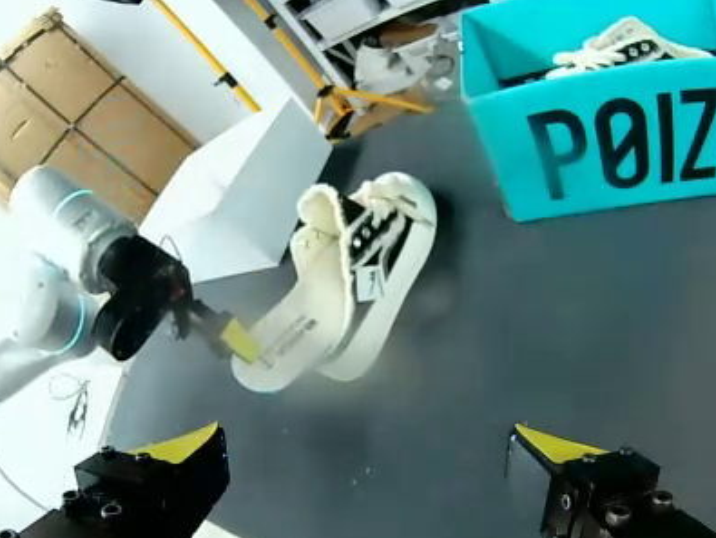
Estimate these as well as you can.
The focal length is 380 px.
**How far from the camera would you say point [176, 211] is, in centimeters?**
roughly 83.4 cm

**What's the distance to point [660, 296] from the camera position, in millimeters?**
roughly 252 mm

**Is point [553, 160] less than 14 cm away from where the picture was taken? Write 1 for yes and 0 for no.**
0

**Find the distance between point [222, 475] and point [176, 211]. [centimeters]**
roughly 85.3 cm

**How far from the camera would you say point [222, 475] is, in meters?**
roughly 0.102 m

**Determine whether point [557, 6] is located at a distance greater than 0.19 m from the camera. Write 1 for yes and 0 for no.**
1

